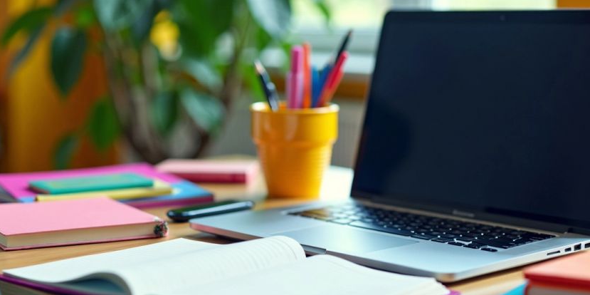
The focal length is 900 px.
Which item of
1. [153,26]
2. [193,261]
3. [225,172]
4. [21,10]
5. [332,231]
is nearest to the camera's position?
[193,261]

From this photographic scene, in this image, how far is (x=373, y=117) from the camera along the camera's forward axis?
116cm

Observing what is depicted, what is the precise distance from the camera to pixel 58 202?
1061mm

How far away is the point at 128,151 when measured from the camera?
3196mm

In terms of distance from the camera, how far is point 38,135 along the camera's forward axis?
3.11 meters

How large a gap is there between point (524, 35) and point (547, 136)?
13 cm

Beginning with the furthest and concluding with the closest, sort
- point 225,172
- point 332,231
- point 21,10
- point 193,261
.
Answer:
point 21,10 → point 225,172 → point 332,231 → point 193,261

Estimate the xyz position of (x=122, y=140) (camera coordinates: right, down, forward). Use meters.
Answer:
(-0.59, -0.03, 3.08)

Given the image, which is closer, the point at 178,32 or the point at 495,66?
the point at 495,66

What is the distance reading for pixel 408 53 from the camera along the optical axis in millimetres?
1141

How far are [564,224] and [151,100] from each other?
5.65ft

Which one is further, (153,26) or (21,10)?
(21,10)

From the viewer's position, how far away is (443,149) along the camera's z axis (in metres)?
1.07

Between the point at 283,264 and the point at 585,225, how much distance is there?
0.33m

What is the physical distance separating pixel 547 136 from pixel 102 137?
5.79 feet

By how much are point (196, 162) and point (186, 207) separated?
14.6 inches

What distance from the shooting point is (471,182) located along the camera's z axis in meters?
1.03

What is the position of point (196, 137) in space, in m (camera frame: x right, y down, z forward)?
(-0.30, -0.03, 2.73)

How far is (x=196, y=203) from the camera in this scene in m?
1.16

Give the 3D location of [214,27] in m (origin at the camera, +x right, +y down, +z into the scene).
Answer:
(-0.20, -0.30, 2.28)

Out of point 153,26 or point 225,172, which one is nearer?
point 225,172

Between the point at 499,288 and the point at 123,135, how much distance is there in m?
1.98

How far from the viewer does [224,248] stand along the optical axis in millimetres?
767
